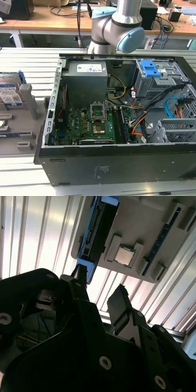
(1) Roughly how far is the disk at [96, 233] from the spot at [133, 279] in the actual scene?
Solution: 0.227m
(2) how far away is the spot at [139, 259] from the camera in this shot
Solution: 0.349m
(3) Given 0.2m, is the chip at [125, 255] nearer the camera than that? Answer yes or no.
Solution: No
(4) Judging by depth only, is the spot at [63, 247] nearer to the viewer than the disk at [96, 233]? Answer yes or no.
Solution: No
